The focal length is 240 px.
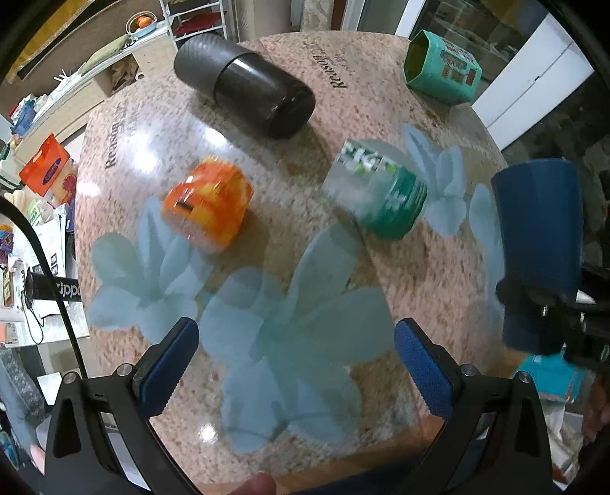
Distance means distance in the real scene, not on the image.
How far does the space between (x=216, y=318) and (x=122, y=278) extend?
0.378ft

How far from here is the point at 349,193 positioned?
0.558 feet

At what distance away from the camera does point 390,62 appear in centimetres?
27.4

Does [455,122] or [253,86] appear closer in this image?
[253,86]

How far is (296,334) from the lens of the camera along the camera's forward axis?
7.76 inches

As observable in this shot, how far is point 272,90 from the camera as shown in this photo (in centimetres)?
16.9

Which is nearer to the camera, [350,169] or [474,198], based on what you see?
[350,169]

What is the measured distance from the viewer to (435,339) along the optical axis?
20.3 cm

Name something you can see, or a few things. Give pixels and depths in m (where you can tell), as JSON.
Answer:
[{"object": "cup", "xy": [541, 236]}, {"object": "teal box", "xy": [442, 71]}, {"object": "black cylinder", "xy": [248, 84], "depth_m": 0.169}, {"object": "orange can", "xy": [208, 206], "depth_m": 0.147}, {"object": "green-and-white can", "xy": [379, 190], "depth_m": 0.161}]

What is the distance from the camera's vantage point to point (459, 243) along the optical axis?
0.733ft

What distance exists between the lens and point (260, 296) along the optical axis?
20.1 cm

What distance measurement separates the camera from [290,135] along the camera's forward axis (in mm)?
215

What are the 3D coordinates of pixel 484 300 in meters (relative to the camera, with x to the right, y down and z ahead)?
(0.222, 0.058, 0.214)

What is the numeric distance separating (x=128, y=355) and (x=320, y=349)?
20.0cm

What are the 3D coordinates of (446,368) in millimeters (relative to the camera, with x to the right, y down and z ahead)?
(53, 42, 66)

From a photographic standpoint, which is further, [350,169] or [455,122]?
[455,122]

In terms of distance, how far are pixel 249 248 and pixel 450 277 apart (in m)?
0.211

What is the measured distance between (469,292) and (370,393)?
0.517 ft
